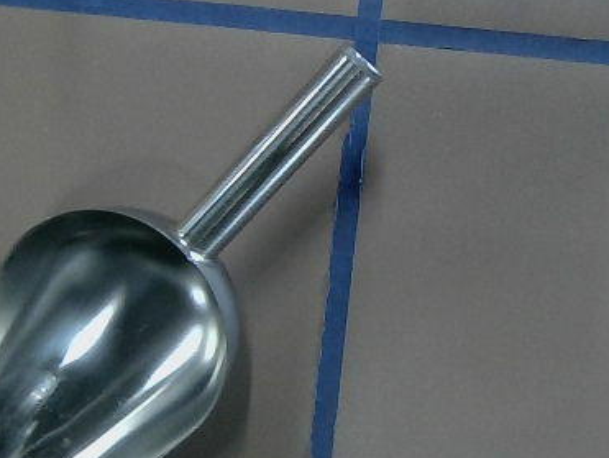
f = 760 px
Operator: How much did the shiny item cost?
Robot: I can't tell its price from the photo.
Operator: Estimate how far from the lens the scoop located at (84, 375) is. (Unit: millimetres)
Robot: 322mm
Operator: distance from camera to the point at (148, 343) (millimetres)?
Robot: 318mm
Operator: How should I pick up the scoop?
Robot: Grip it firmly by its handle and keep it level if it's holding anything.
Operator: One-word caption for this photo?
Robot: Scoop
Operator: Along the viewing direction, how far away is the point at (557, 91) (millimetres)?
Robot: 309mm
